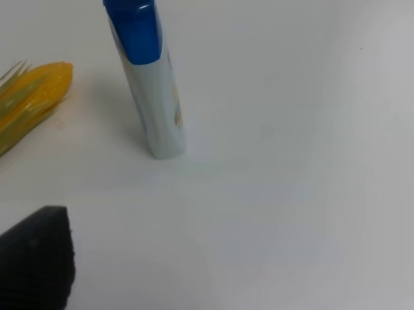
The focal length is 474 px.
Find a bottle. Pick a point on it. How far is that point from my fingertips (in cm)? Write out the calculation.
Where the fingertips would meet: pixel (262, 245), depth ~ 12.0 cm
Bottle: pixel (145, 64), depth ~ 32.2 cm
Forward = object depth - fingertip depth = 32.2 - 12.0 = 20.2 cm
Right of the fingertips ~ -7.2 cm
Down from the fingertips ~ -7.0 cm
Total distance = sqrt(forward**2 + right**2 + down**2) = sqrt(20.2**2 + (-7.2)**2 + (-7.0)**2) = 22.6 cm
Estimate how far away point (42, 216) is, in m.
0.10
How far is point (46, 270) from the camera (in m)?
0.10
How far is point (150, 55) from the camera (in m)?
0.32
